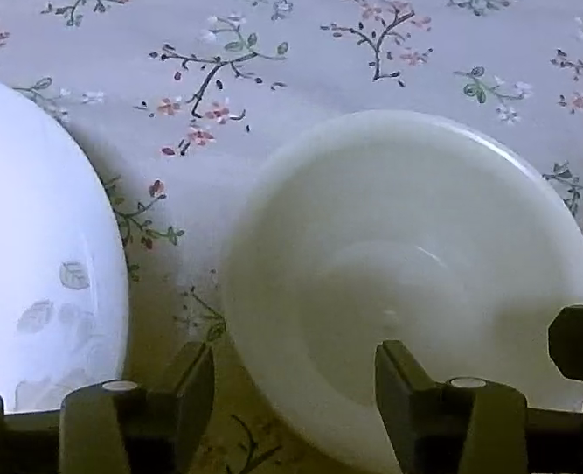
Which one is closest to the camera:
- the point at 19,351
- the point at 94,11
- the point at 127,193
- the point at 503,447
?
the point at 503,447

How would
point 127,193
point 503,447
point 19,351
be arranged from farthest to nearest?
point 127,193 → point 19,351 → point 503,447

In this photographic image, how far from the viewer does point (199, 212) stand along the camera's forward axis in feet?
0.771

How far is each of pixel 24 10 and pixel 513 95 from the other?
0.758 ft

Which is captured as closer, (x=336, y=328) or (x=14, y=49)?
(x=336, y=328)

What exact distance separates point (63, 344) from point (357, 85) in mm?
167

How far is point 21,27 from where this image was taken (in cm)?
26.0

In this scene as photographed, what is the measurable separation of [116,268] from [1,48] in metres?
0.146

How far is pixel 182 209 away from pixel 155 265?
0.079 ft

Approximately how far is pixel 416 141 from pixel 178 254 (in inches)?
3.64

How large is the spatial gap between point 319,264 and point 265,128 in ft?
0.282

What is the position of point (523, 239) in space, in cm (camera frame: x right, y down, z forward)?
(6.9, 0.1, 18.6)

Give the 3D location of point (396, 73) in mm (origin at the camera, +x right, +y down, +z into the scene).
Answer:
(47, -73, 283)

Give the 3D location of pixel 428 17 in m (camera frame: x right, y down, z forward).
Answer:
(0.067, -0.107, 0.300)

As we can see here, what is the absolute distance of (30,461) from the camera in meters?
0.092

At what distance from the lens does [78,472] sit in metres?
0.075

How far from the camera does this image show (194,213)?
0.234m

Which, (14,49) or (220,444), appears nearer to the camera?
(220,444)

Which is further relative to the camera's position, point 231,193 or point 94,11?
point 94,11

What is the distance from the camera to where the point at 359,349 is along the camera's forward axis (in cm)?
19.0

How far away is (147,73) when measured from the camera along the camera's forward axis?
0.259 m

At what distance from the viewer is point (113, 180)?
0.770 feet

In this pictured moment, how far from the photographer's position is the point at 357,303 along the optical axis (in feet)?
0.634
